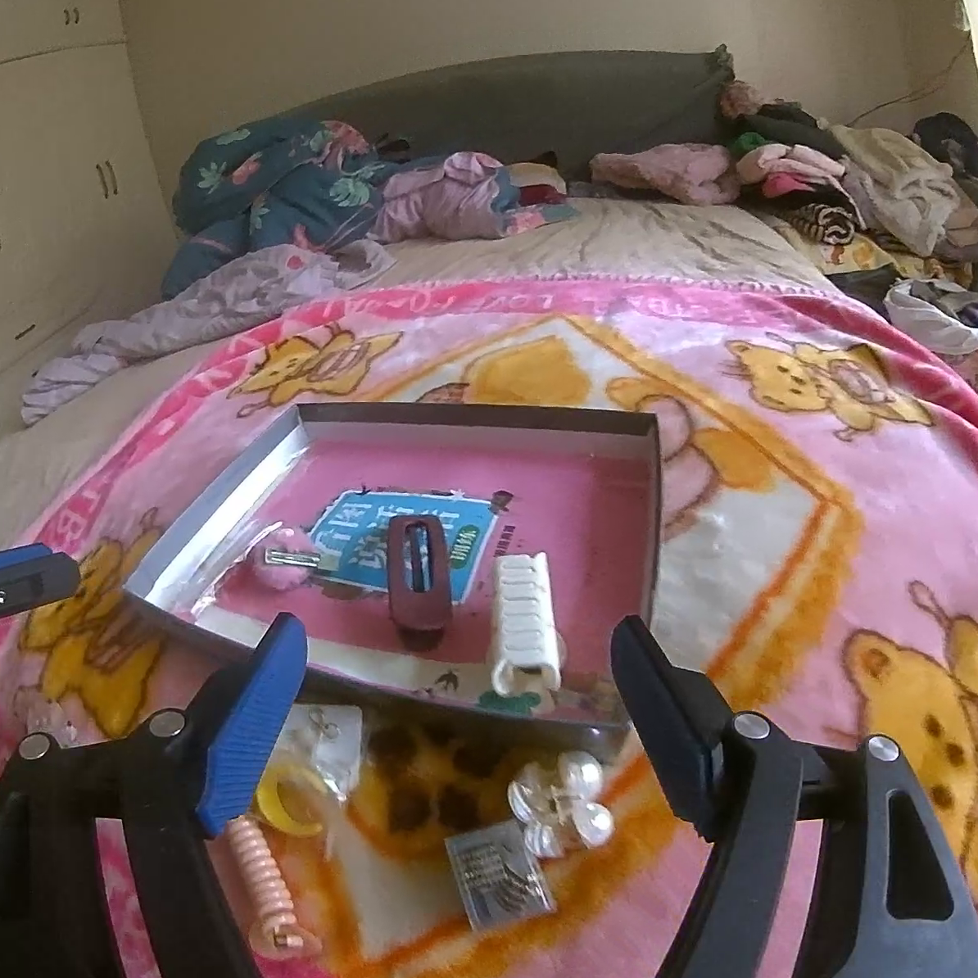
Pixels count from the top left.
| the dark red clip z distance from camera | 280 mm |
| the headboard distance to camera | 1436 mm |
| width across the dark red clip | 32 mm |
